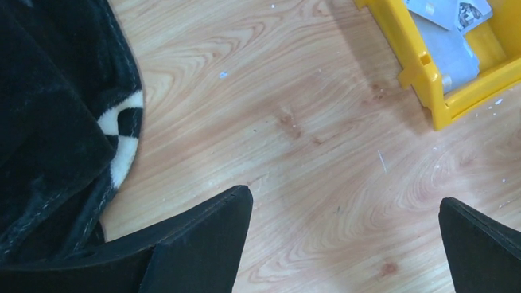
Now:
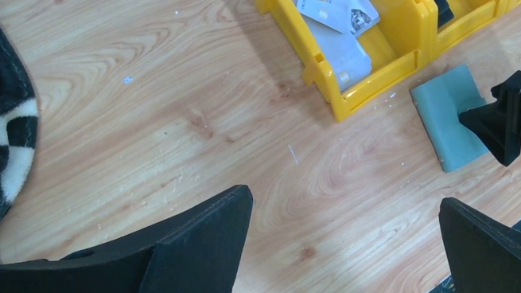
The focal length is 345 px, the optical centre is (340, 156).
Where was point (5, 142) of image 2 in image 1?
[116, 132]
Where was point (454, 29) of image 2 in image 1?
out of view
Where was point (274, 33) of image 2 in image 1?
[371, 28]
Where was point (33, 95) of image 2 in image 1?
[140, 87]
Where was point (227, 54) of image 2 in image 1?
[321, 50]
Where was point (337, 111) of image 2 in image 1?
[437, 119]
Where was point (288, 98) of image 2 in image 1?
[381, 100]
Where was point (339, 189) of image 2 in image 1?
[429, 203]
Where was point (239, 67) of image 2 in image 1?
[331, 64]
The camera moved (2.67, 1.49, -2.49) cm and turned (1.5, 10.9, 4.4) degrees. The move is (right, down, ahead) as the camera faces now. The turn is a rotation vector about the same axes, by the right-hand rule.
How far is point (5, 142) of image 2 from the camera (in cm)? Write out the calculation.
Match in image 1: (116, 132)
Lens distortion: small
Corrected for the turn = (116, 132) rotated by (-1.5, -10.9, -4.4) degrees = (7, 161)
Parallax in y = 161 - 142 = 19 px
Pixels from centre = 161 - 156 = 5 px
Depth = (focal length × move down - pixels from centre × move ahead) / parallax = (345 × 1.49 - 5 × (-2.49)) / 19 = (514.05 - (-12.45)) / 19 = 526.5 / 19 = 27.7 cm
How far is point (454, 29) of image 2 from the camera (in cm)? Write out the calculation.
Match in image 1: out of view, so can't triangulate
Depth by eye ≈ 36.6 cm
